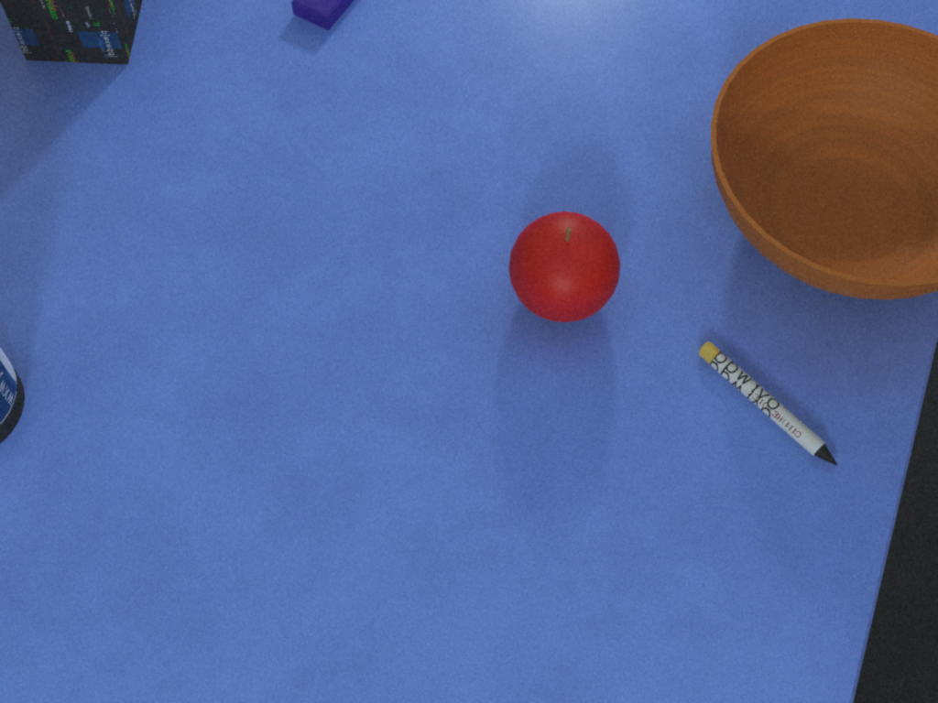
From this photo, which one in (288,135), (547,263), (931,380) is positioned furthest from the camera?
(931,380)

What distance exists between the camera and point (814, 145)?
822 mm

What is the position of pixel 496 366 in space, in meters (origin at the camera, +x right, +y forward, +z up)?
(0.016, 0.759, -0.009)

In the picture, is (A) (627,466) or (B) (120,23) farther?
(B) (120,23)

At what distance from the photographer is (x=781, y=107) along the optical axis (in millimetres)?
813

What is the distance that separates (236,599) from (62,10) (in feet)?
1.248

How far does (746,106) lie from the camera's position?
31.39 inches

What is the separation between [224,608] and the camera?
0.694 meters

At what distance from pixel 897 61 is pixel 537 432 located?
316 millimetres

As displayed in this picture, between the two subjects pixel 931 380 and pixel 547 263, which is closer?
pixel 547 263

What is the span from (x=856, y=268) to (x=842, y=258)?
0.035 feet

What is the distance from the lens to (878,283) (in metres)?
0.705

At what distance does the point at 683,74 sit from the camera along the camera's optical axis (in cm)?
85.6

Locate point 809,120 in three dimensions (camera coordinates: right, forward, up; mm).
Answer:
(208, 821, 142)

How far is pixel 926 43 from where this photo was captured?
0.788 meters

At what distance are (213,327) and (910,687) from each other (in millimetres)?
957

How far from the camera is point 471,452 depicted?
73.4 cm
